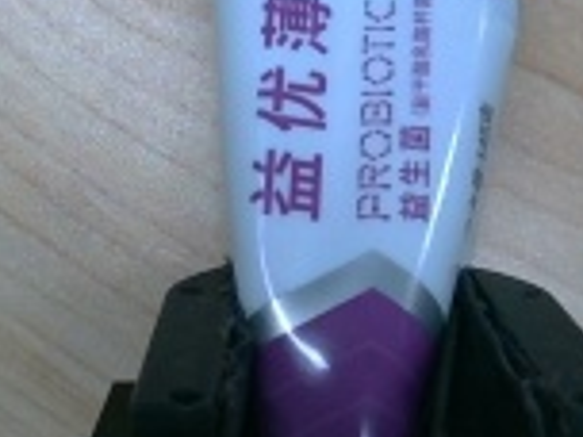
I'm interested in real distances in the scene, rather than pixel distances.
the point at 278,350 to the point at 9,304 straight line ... 1.8 in.
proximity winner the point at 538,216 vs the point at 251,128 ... The point at 251,128.
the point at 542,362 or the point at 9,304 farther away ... The point at 9,304.
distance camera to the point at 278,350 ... 3.2 in.
